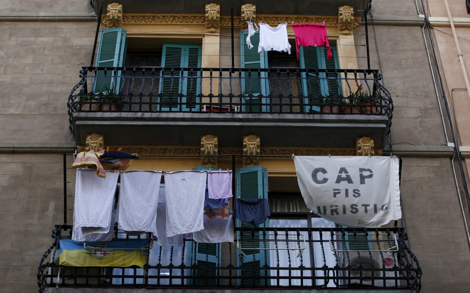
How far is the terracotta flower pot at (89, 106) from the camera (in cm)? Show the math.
Opposite edges: (81, 107), (100, 107)
Physical size ≈ 37.9 cm
Size in the image = 100 − 81 = 19 px
Focal length ≈ 660 px
Distance from the camera = focal length × physical size / size in the image = 660 × 37.9 / 19 = 1316.5 cm
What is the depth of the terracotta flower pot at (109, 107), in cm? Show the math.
Opposite edges: (101, 107), (117, 107)
Physical size ≈ 32.7 cm
Size in the image = 117 − 101 = 16 px
Distance from the camera = focal length × physical size / size in the image = 660 × 32.7 / 16 = 1348.9 cm
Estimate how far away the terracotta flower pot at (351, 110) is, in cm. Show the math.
Opposite edges: (342, 109), (360, 109)
Physical size ≈ 35.7 cm
Size in the image = 360 − 342 = 18 px
Distance from the camera = focal length × physical size / size in the image = 660 × 35.7 / 18 = 1309.0 cm
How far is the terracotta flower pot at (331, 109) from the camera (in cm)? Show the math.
Opposite edges: (322, 109), (339, 109)
Physical size ≈ 35.7 cm
Size in the image = 339 − 322 = 17 px
Distance from the camera = focal length × physical size / size in the image = 660 × 35.7 / 17 = 1386.0 cm
